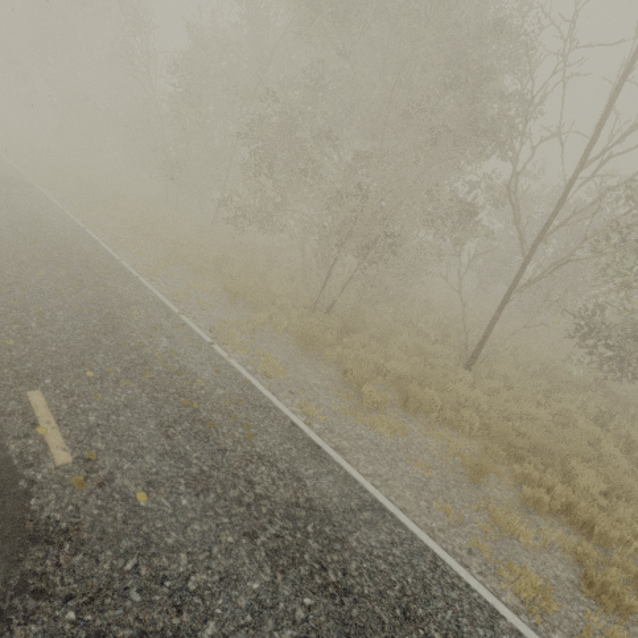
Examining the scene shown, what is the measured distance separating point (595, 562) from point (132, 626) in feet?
21.3

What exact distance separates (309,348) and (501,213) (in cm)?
1730

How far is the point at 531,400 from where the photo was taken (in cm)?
1166

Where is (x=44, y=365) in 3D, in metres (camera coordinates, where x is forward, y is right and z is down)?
(6.06, -4.19, 0.70)

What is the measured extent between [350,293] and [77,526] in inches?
503

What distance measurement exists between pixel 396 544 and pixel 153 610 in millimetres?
3006

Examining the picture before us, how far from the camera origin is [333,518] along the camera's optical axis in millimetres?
5382

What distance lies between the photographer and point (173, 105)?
700 inches

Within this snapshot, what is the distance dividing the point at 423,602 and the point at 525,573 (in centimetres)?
179

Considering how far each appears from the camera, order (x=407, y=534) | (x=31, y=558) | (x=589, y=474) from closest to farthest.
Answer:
(x=31, y=558) < (x=407, y=534) < (x=589, y=474)

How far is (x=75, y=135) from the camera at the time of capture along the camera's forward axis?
31.0 meters

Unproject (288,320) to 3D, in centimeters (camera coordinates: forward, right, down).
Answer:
(1172, -88, 3)

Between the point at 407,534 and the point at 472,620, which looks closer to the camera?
the point at 472,620

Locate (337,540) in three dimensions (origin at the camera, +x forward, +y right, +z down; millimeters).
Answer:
(5066, 196, 2606)

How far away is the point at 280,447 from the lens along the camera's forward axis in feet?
20.8

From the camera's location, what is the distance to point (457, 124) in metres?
13.0

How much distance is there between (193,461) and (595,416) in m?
11.0

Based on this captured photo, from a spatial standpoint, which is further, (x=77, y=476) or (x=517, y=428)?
(x=517, y=428)

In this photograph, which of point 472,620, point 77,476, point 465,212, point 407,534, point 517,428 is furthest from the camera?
point 465,212

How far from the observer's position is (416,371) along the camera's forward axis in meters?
10.3

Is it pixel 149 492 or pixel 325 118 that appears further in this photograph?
pixel 325 118

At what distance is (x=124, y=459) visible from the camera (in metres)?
4.97
